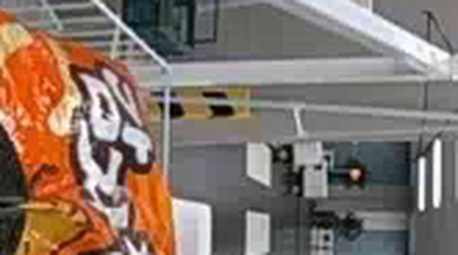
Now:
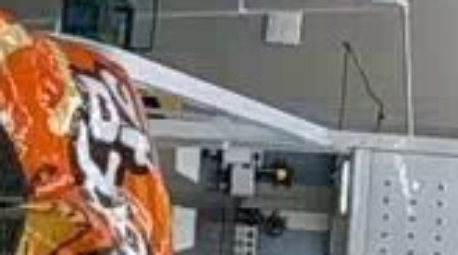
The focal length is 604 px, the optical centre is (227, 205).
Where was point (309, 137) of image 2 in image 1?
[430, 61]
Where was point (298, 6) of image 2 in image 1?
out of view
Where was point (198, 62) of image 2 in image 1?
[266, 51]
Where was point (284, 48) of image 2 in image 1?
hidden
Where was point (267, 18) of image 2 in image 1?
out of view
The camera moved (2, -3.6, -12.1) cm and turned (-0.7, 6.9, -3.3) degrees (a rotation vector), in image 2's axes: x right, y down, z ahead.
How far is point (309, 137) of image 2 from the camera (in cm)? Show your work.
Same point in image 1: (430, 61)
Lens distortion: small
With the camera's turn undone = (430, 61) rotated by (0.7, -6.9, 3.3) degrees = (360, 68)
Shift in y = 68 - 137 = -69 px
Pixels from centre = 68 - 205 = -137 px
Depth = (focal length * move down - pixels from centre * move ahead) / shift = (604 * (-3.6) - (-137) * (-12.1)) / (-69) = (-2174.4 - 1657.7) / (-69) = -3832.1 / (-69) = 55.5 cm
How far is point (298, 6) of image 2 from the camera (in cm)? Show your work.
Same point in image 1: out of view, so can't triangulate
Depth by eye: about 223.9 cm
